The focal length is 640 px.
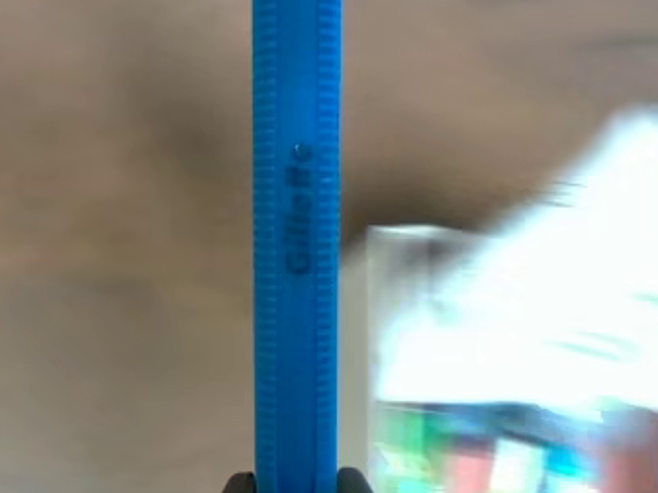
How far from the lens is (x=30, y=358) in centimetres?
28.6

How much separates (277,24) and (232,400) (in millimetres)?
271

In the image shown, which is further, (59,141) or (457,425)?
(457,425)

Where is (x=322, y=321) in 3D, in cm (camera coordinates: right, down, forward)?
(-0.1, 0.8, 7.1)

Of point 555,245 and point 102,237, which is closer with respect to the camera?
point 102,237

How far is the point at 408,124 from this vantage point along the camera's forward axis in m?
0.41

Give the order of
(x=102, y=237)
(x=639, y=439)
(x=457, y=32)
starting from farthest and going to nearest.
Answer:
(x=457, y=32)
(x=639, y=439)
(x=102, y=237)

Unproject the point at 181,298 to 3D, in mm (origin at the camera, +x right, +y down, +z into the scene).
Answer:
(-76, 27, 323)

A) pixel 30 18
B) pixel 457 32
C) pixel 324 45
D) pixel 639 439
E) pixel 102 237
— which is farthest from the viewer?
pixel 457 32

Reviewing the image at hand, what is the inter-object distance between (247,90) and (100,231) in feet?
0.41

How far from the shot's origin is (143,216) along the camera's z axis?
1.079ft

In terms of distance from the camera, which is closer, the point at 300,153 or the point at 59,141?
the point at 300,153

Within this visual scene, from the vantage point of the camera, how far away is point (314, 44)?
0.223 feet

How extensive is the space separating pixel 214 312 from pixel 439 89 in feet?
0.72

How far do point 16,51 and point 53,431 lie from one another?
0.656ft

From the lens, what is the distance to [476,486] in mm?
348

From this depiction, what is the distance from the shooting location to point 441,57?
442 millimetres

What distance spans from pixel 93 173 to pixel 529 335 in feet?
0.89

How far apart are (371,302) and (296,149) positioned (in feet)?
0.77

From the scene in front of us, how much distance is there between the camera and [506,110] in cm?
44.9

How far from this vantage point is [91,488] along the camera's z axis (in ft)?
0.91

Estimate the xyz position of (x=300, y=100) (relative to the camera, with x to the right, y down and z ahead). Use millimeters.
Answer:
(-3, -15, 68)

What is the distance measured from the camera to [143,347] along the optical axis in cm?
30.8
